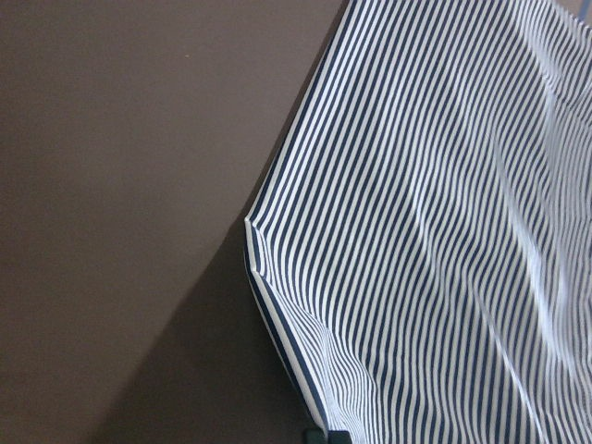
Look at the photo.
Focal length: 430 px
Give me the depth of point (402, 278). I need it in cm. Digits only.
32.1
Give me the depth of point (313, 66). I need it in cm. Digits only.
30.7
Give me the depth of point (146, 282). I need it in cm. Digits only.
24.9
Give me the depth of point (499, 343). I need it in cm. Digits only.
34.1
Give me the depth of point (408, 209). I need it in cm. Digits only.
32.5
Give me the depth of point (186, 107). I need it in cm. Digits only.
26.6
